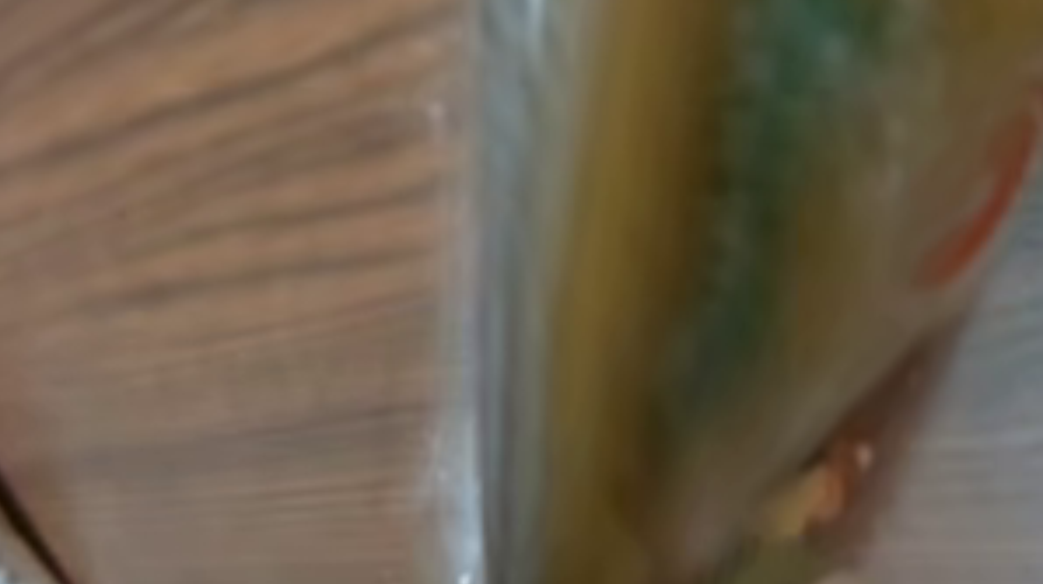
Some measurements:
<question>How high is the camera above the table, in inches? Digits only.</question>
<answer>5.1</answer>
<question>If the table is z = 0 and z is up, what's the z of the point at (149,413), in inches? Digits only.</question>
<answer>0.0</answer>
